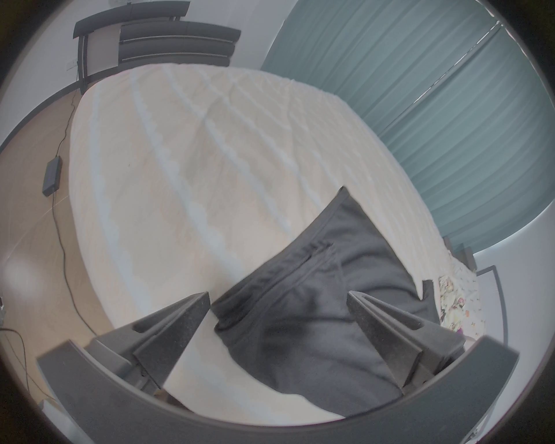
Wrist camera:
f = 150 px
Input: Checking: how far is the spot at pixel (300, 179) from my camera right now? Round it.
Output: 9 in
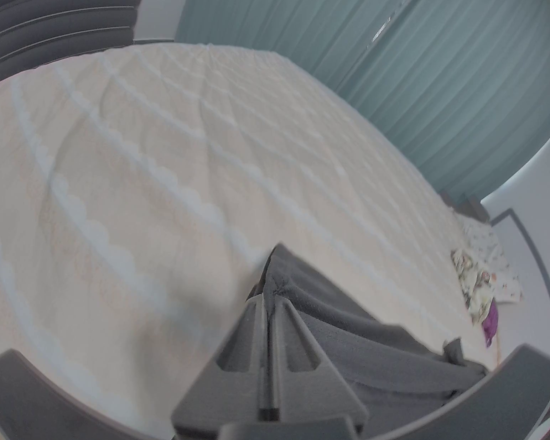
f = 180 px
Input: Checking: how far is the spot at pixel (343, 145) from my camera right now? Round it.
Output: 17 in
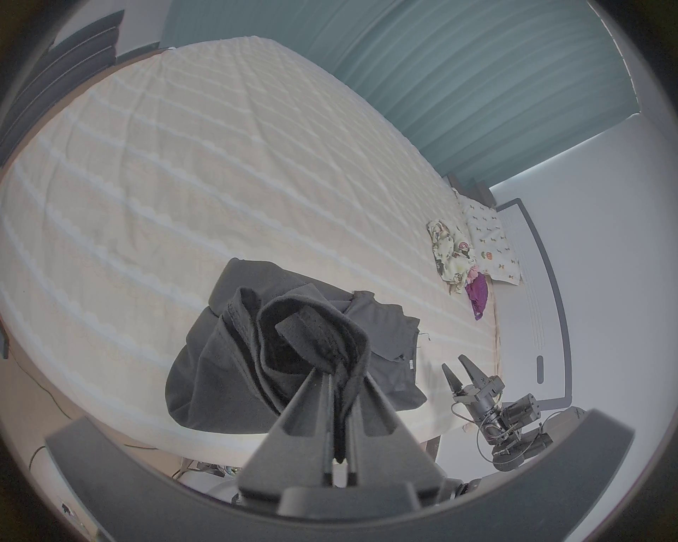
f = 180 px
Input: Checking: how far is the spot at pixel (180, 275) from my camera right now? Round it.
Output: 7 in
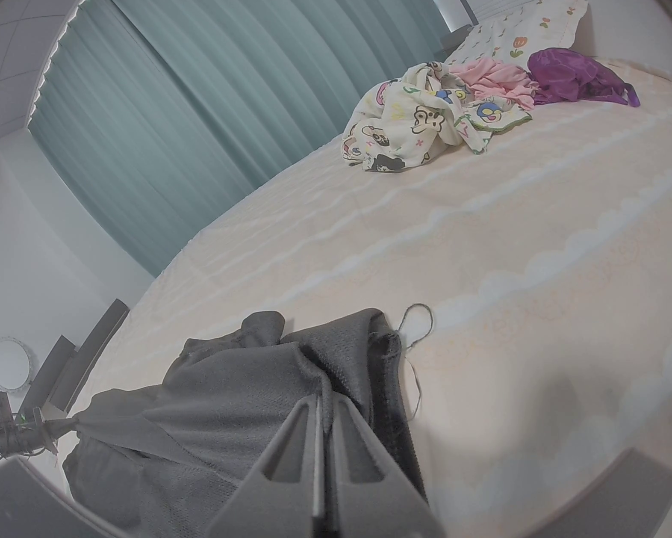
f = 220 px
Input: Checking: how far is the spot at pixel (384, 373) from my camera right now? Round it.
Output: 3 in
